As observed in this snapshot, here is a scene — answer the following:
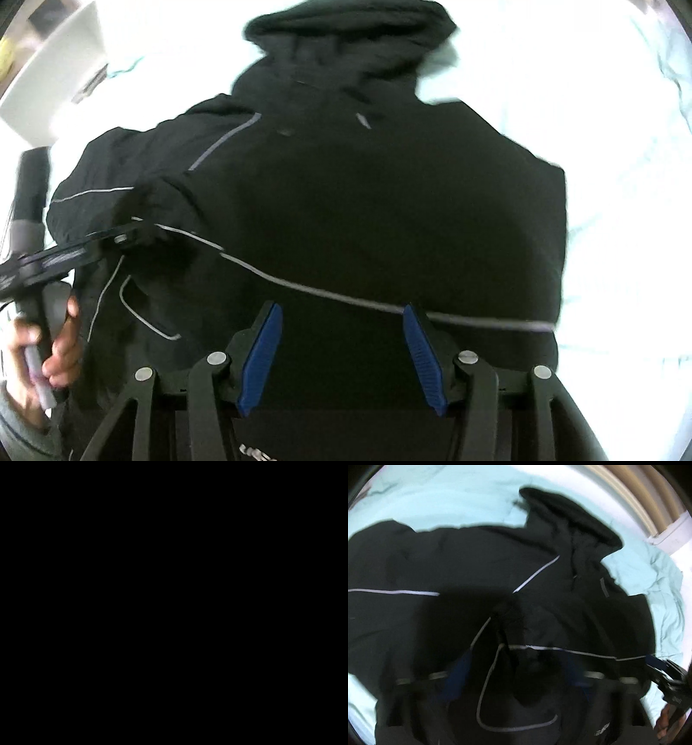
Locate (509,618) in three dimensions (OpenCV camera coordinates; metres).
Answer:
(-0.010, 0.009, 0.174)

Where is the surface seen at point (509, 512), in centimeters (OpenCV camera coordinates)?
(-1.8, -22.3, 23.7)

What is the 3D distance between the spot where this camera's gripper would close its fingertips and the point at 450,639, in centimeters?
8.3

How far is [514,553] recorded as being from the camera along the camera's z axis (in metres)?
0.205

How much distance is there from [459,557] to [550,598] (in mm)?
153

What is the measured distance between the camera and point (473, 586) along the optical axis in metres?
0.173

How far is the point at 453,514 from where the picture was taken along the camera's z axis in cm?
17.8

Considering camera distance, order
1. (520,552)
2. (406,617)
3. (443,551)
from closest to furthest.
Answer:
(406,617)
(443,551)
(520,552)

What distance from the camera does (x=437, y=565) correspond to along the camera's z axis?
0.519 feet

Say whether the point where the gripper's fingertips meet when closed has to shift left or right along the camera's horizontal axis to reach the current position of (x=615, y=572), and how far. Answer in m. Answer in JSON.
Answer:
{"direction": "right", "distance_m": 0.304}

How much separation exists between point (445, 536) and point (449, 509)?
0.235ft

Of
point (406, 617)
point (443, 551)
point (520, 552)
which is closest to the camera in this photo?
point (406, 617)

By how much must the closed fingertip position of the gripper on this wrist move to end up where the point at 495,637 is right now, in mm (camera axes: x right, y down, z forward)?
(-27, -2, 32)

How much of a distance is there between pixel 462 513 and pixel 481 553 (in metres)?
0.110

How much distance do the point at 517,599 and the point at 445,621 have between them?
10.2 centimetres

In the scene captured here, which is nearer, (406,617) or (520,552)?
(406,617)

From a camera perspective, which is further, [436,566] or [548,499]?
[548,499]

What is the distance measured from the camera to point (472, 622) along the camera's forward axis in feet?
0.526

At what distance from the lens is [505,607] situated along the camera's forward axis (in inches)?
7.03

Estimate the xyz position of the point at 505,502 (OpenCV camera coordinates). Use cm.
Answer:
(-2.8, -26.0, 23.7)

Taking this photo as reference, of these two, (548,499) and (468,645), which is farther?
(548,499)

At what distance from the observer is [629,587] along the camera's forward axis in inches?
12.57

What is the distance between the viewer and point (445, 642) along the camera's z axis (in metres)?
0.142

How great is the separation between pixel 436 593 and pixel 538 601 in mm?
145

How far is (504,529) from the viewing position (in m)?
0.201

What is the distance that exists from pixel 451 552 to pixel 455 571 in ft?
0.115
